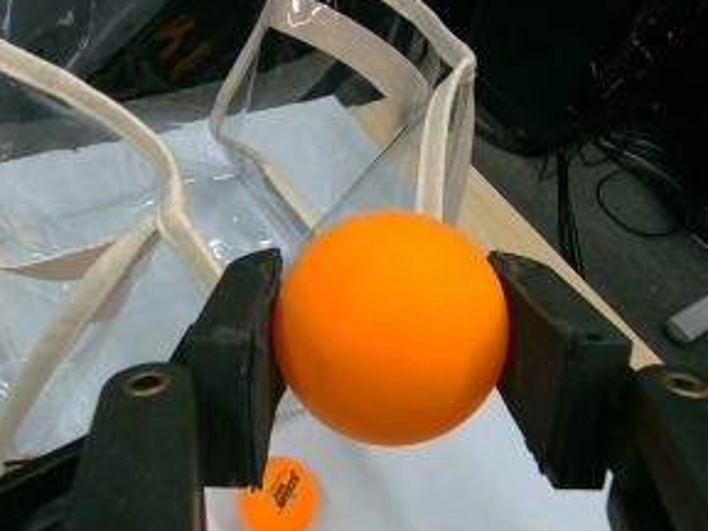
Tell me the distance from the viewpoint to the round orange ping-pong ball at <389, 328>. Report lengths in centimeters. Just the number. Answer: 8
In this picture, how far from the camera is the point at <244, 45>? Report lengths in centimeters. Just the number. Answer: 37
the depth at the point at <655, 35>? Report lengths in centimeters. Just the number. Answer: 160
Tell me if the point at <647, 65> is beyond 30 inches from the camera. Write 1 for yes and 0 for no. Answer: 1
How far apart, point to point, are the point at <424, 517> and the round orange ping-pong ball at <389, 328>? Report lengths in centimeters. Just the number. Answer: 26
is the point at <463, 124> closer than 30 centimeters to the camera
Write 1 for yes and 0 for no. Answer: 1
